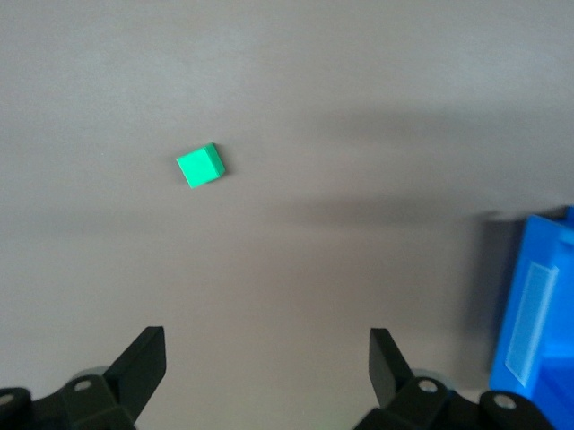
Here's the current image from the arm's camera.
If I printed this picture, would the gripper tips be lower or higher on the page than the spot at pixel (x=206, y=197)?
lower

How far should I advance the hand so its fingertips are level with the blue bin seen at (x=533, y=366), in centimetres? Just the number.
21.6

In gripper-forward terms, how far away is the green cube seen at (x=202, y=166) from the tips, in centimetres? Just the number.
20.3

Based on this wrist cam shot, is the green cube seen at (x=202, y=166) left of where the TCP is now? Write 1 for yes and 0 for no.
1

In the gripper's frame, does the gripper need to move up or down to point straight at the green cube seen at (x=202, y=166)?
up

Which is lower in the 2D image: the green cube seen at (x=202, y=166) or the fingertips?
the fingertips

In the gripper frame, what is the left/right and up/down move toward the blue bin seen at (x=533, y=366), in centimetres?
28.6 right and 12.5 down

